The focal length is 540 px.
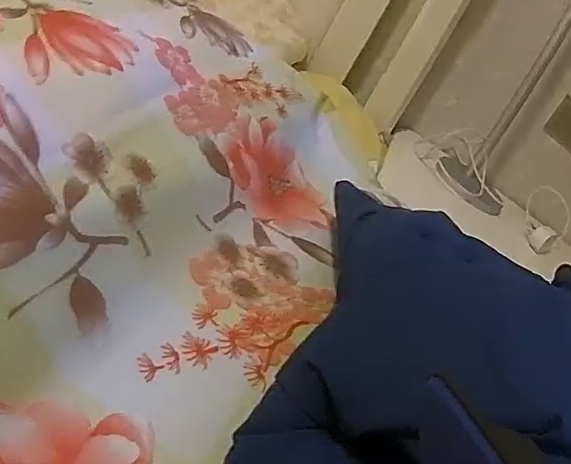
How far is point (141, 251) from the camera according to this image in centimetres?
19.9

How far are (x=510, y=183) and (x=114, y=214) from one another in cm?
100.0

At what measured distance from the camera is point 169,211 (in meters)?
0.22

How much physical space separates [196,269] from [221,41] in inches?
6.43

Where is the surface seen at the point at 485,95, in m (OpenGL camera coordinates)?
(0.395, 0.261, -0.980)

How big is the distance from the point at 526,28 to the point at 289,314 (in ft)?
3.00

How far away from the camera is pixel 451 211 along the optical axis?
83.9 centimetres

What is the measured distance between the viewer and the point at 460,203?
882 millimetres

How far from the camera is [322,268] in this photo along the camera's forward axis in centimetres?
27.2

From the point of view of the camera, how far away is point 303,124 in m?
0.35

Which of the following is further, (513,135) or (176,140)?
(513,135)

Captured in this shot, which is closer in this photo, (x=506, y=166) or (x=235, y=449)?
(x=235, y=449)

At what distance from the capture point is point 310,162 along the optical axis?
0.34 meters

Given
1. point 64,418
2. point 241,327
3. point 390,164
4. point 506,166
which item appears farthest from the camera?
point 506,166

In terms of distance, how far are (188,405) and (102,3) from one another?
0.21 meters

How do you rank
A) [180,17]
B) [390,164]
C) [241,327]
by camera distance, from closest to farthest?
[241,327] < [180,17] < [390,164]

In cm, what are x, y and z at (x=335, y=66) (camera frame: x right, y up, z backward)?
(10.1, 31.5, -100.2)

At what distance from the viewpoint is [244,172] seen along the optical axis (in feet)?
0.91

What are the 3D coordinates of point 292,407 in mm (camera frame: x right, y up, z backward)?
(3, -56, -166)

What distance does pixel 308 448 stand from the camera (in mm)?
155

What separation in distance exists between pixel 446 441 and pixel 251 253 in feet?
0.53

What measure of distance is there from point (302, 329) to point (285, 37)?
28.88 inches

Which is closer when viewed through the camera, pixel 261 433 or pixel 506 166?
pixel 261 433
